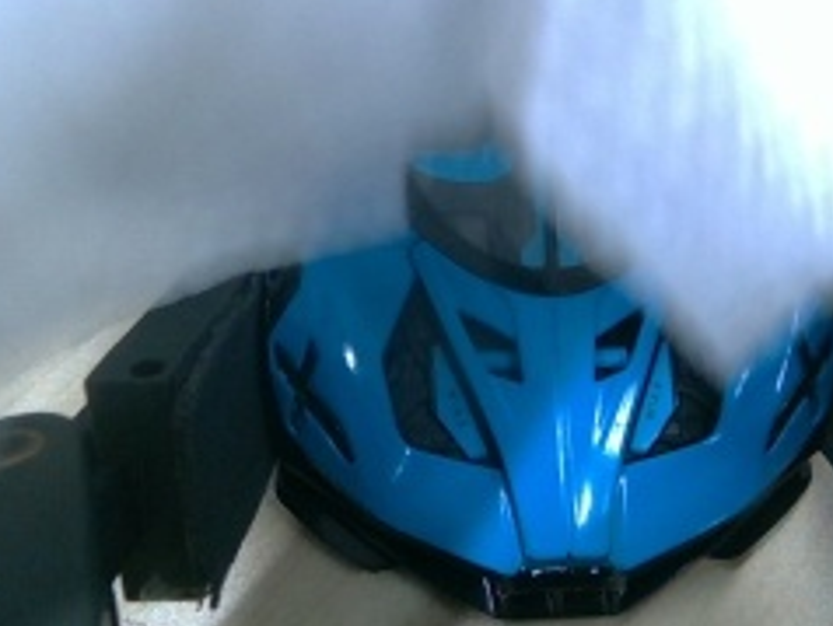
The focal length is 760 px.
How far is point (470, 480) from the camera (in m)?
0.081
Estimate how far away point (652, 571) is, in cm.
7.7
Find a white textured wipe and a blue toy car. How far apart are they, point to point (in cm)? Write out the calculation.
White textured wipe: pixel (1, 29), depth ≈ 8.9 cm
Blue toy car: pixel (516, 452), depth ≈ 8.2 cm
Offset in the image plane ≈ 7.7 cm
Depth offset = 8.9 − 8.2 = 0.7 cm
Distance = √(offset in the image plane² + depth offset²) = √(7.7² + 0.7²) = 7.7 cm
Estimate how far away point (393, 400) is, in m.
0.083
